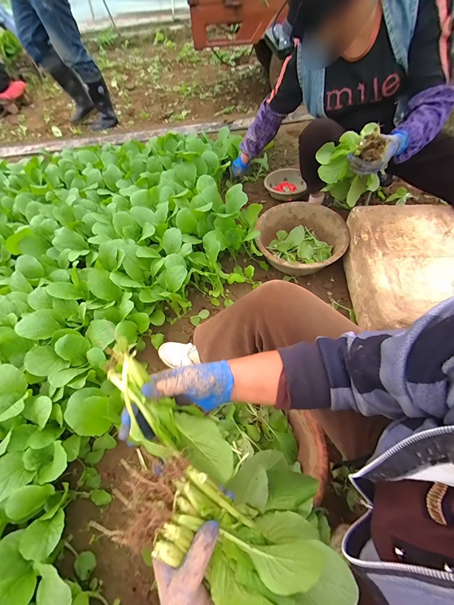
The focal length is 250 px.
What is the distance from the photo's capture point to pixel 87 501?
0.648m

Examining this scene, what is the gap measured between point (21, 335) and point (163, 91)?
7.445 ft

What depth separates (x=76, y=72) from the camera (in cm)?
157.3

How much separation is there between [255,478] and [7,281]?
96.4 centimetres

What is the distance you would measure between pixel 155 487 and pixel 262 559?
134 millimetres

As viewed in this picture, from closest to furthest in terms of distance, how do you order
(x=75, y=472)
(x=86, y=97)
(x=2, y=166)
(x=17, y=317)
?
(x=75, y=472) → (x=17, y=317) → (x=2, y=166) → (x=86, y=97)

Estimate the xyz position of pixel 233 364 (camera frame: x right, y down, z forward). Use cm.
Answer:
(1.0, 9.4, 37.8)

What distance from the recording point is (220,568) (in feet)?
0.860

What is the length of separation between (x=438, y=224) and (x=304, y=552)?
1004 mm

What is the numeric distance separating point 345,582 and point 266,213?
3.341 feet

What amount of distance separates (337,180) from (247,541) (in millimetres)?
887

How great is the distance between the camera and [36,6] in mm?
1322

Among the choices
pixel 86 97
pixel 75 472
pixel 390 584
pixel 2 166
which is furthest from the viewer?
pixel 86 97

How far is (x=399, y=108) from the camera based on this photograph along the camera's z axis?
2.638ft

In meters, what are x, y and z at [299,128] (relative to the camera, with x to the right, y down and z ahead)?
(0.420, -1.009, 1.453)

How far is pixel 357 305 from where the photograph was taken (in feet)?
2.795

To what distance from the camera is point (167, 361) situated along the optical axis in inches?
31.87

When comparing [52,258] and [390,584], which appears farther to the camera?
[52,258]

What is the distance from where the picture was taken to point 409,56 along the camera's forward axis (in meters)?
0.675

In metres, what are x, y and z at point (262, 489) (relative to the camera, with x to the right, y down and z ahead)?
(0.049, 0.255, 0.343)

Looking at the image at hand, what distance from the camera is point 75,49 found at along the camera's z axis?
144.9 centimetres

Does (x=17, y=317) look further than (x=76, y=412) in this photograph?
Yes

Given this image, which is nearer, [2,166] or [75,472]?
[75,472]
